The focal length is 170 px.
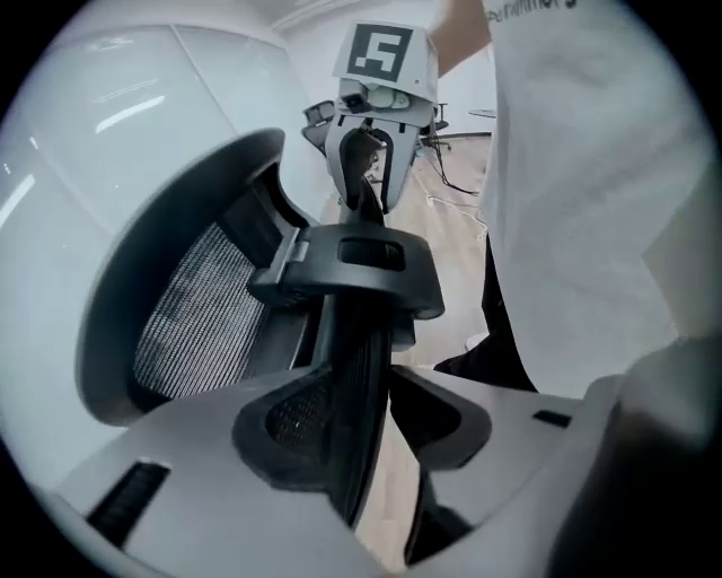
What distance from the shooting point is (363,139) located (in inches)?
7.31

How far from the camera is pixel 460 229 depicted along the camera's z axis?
120.8 cm

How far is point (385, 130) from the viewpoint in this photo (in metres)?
0.147

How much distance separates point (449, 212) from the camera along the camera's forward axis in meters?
1.342

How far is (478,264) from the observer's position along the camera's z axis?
1007 millimetres

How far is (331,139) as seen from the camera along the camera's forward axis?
168 millimetres

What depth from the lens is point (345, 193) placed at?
19.3 cm

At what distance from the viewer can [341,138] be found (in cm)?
16.4
